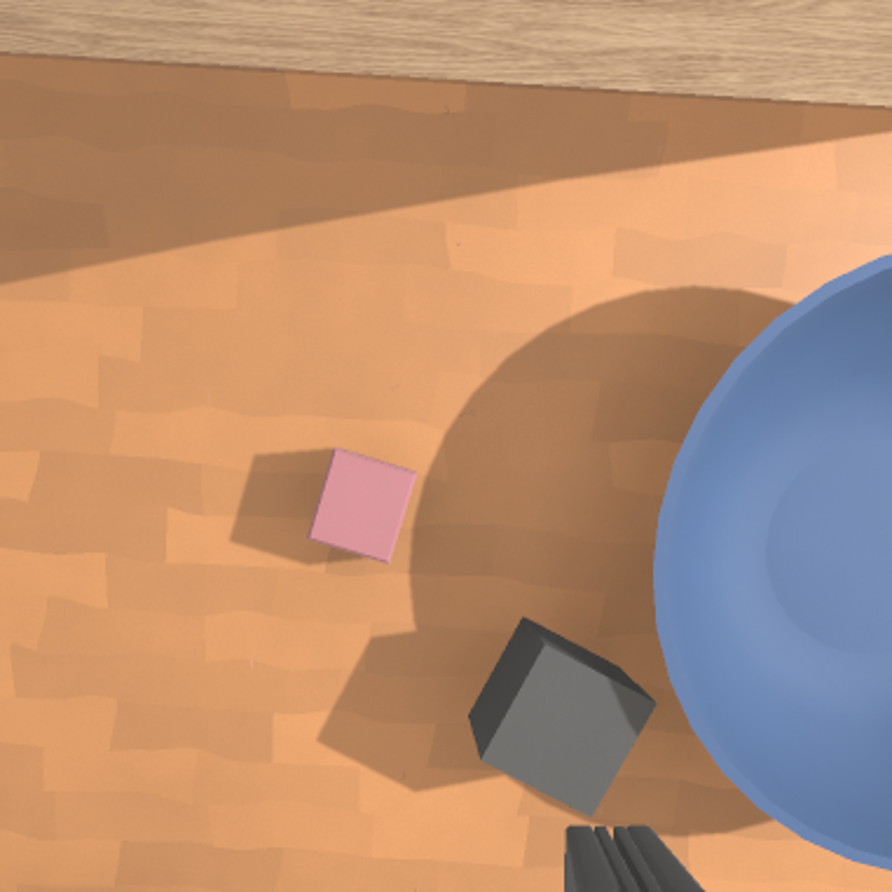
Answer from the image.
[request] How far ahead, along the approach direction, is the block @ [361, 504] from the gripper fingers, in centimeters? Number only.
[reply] 10
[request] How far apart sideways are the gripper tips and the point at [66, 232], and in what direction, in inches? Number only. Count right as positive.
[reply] -5
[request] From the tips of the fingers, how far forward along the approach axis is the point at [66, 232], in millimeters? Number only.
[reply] 117
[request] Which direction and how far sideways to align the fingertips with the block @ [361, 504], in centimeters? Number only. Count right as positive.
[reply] -4
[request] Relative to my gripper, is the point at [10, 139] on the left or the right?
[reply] left
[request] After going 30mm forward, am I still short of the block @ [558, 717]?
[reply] Yes
